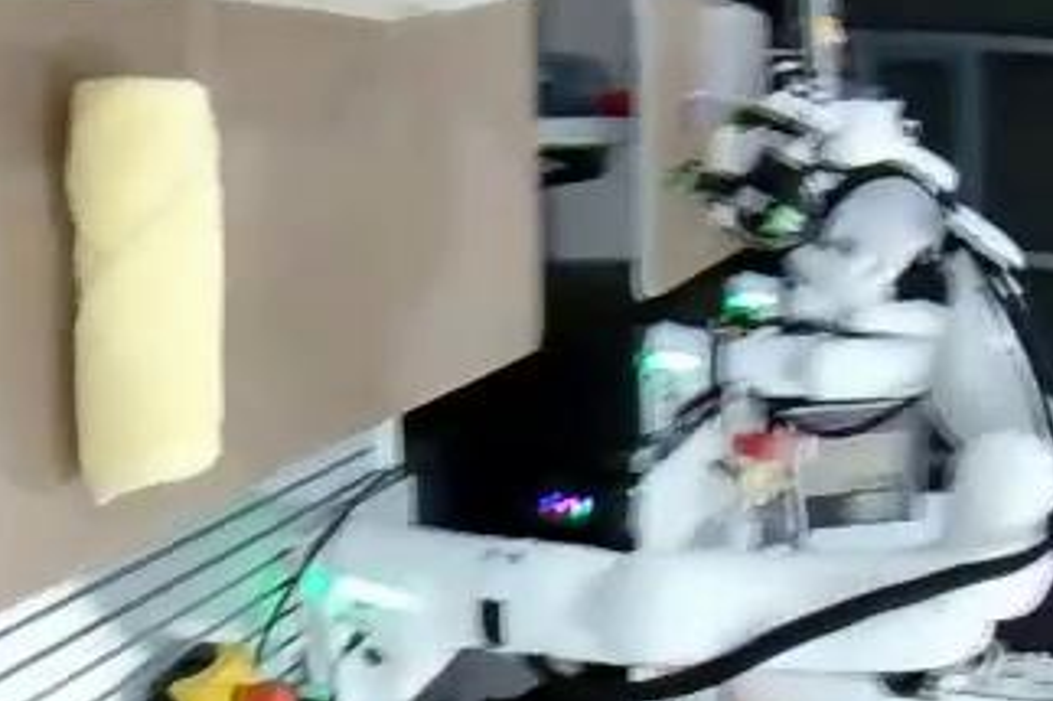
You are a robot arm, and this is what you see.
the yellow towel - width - 79 mm
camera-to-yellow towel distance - 590 mm
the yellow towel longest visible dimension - 210 mm
